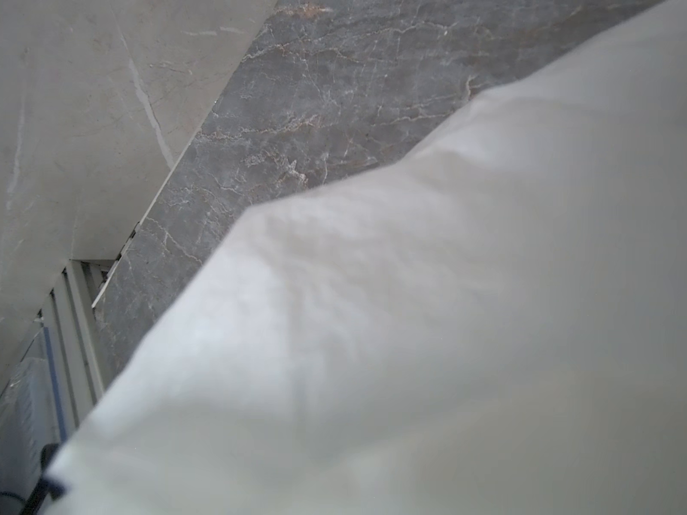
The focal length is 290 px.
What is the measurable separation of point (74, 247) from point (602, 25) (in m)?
0.480

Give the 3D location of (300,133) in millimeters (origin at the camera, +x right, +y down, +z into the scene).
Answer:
(-30, -80, 200)

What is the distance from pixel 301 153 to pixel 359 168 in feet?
0.159

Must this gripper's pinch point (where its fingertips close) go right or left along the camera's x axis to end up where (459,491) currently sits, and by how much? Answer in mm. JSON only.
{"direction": "right", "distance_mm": 34}

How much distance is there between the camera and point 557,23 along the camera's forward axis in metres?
0.133

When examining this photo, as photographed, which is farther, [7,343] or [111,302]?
[7,343]

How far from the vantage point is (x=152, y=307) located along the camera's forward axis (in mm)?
240

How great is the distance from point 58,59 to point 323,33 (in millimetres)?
231

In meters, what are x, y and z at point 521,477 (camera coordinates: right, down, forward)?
(0.063, 0.073, 0.102)

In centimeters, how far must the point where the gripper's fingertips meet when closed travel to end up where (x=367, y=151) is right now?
13.3

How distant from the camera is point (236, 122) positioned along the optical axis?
23.8cm

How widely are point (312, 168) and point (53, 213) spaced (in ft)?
1.015

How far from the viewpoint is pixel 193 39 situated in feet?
0.972

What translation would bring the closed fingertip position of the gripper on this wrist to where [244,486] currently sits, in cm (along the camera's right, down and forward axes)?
(-4.7, 5.4, 4.6)

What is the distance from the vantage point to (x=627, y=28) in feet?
0.391

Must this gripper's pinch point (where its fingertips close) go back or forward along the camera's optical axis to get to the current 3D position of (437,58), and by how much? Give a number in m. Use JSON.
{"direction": "forward", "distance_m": 0.065}

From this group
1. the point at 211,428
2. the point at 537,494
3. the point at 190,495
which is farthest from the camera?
the point at 211,428

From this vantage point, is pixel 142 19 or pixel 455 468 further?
pixel 142 19

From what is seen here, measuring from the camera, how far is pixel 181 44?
0.293 meters

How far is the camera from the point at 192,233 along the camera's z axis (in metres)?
0.235

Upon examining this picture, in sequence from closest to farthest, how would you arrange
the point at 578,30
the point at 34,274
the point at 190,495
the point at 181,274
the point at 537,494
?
the point at 190,495 → the point at 537,494 → the point at 578,30 → the point at 181,274 → the point at 34,274

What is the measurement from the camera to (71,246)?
334 mm

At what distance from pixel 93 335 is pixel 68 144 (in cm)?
17.6

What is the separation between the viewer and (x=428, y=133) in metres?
0.153

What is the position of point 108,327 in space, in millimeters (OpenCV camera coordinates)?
(-216, 60, 267)

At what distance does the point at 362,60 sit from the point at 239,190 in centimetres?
12.0
